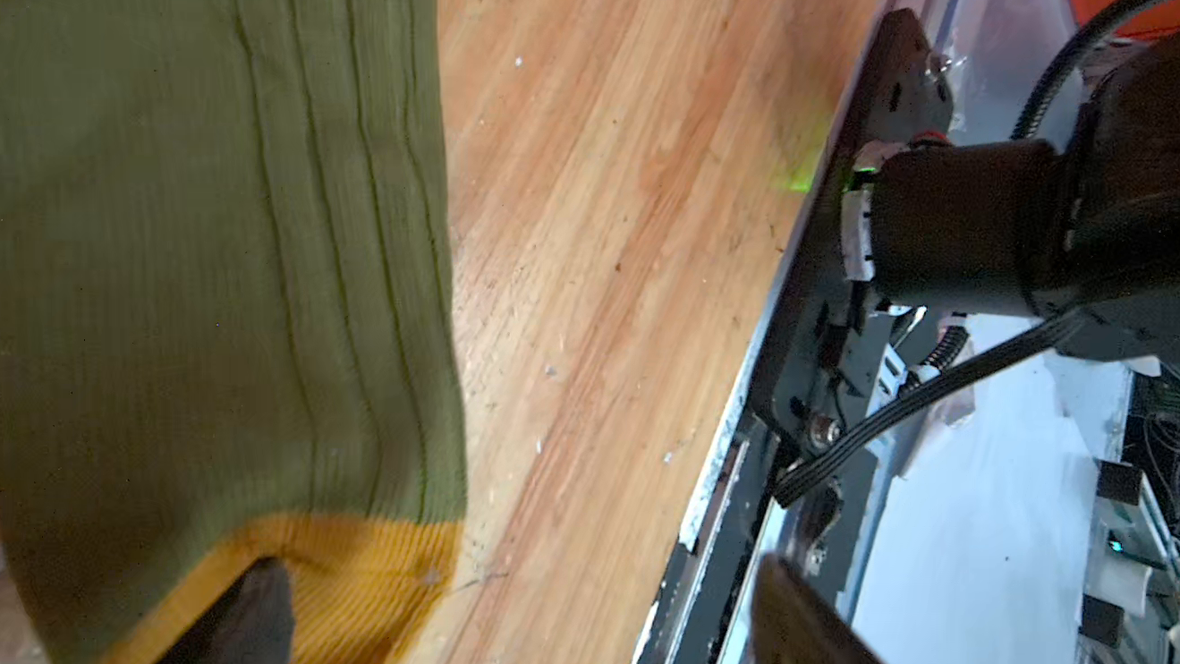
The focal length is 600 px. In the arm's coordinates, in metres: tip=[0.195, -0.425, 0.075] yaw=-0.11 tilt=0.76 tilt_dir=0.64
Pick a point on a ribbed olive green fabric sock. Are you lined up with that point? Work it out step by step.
Ribbed olive green fabric sock: pixel (176, 29)
Where the gripper would land, going straight down: (382, 494)
Offset right in the image: about -0.041 m
Offset up in the image: about 0.090 m
Image right, in the arm's axes = (cos(yaw), sin(yaw)) = (cos(-0.11), sin(-0.11)) = (0.994, -0.110)
Image up, in the arm's axes = (-sin(yaw), cos(yaw)) = (0.110, 0.994)
Move = offset right * image right + offset up * image up = -0.041 * (0.994, -0.110) + 0.090 * (0.110, 0.994) = (-0.031, 0.094) m
Target = tip + move = (0.195, -0.425) + (-0.031, 0.094) = (0.164, -0.331) m
Distance to move = sqrt((-0.031)^2 + 0.094^2) = 0.099 m
Lined up (within 0.02 m)? 0.099 >= 0.02, so no
